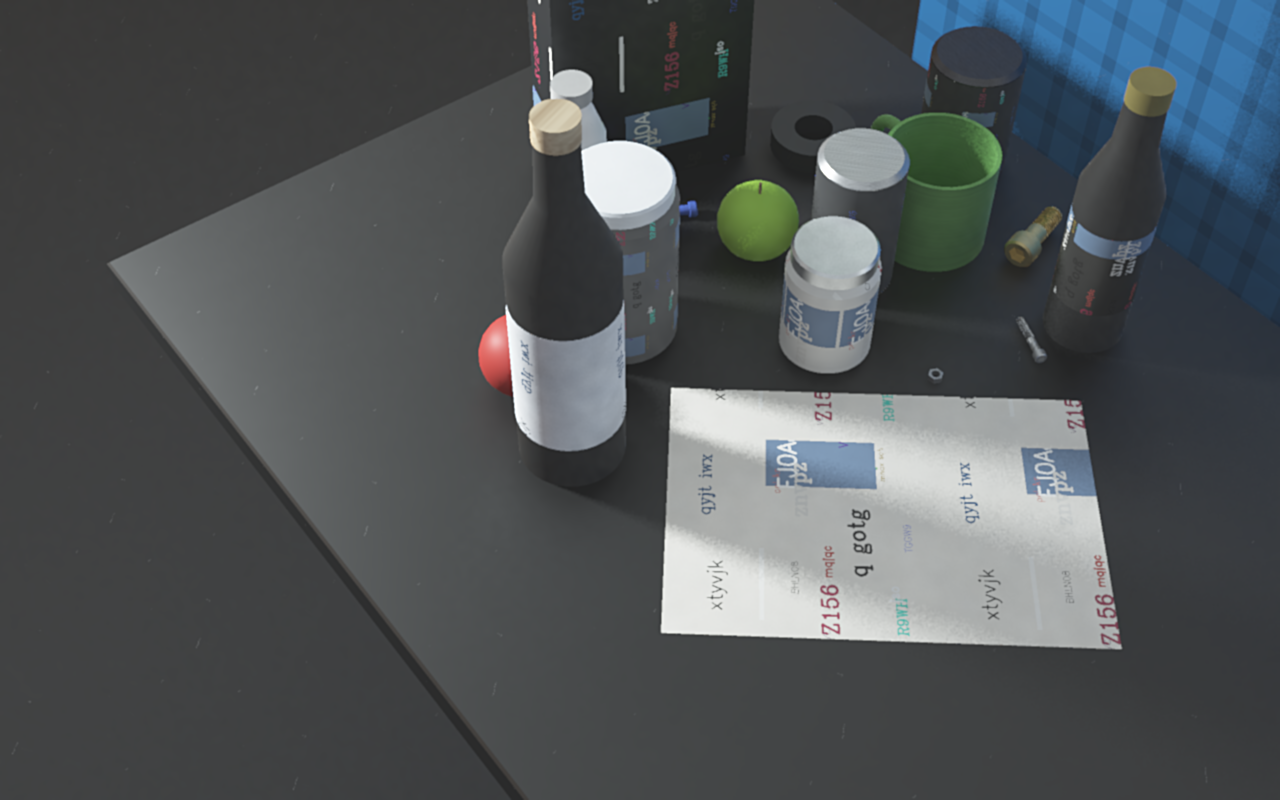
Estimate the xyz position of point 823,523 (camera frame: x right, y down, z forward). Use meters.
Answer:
(0.125, 0.084, 1.152)

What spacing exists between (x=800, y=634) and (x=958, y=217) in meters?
0.363

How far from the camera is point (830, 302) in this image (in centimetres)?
117.6

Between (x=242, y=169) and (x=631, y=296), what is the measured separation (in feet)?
5.371

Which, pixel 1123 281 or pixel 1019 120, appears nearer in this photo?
pixel 1123 281

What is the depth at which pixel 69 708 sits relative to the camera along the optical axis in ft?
6.698

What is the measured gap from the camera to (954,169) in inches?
52.50

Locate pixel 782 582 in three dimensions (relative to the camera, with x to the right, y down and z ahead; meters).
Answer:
(0.095, 0.121, 1.121)

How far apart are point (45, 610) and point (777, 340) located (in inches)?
49.61

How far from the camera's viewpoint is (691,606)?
110.9cm

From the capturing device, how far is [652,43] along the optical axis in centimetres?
127.5

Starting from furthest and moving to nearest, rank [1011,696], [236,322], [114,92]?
1. [114,92]
2. [236,322]
3. [1011,696]

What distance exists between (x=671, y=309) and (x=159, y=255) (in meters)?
0.414

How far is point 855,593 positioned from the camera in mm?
1115

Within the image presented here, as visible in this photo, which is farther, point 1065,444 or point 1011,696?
point 1065,444

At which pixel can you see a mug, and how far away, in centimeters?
[937,212], 126.1 centimeters

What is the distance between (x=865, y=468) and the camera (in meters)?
1.183

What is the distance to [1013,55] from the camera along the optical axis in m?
1.306
